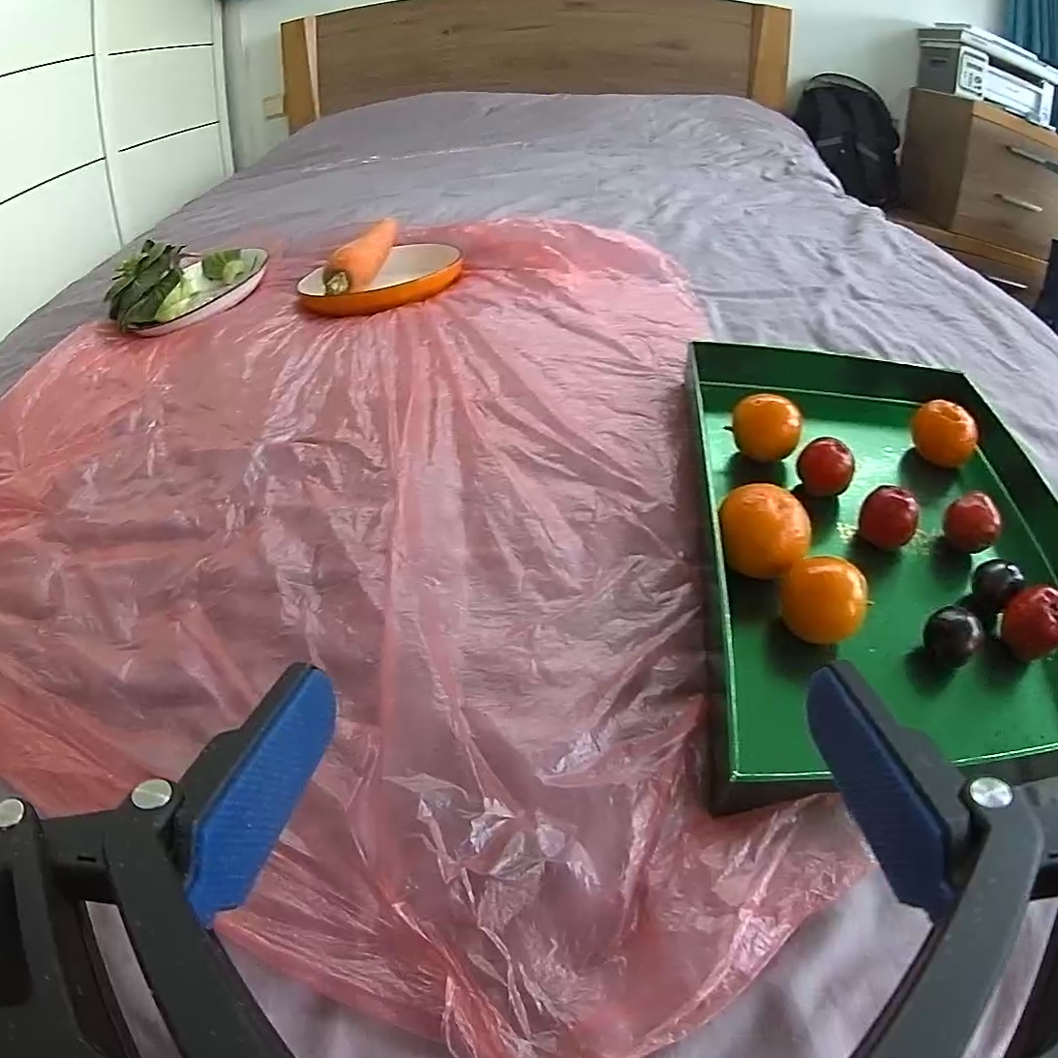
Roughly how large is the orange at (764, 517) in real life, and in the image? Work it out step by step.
Physical span ≈ 4.2 cm
Edge pixels: (764, 483), (764, 578)
Span in pixels = 578 - 483 = 95 px
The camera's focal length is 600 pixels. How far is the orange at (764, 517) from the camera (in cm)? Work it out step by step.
Depth = focal length * physical span / span in pixels = 600 * 4.2 / 95 = 26.5 cm
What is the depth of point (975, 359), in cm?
44.5
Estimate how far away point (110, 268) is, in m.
0.681
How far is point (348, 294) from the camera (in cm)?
49.0
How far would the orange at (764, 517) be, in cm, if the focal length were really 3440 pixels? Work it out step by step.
Depth = focal length * physical span / span in pixels = 3440 * 4.2 / 95 = 152.1 cm
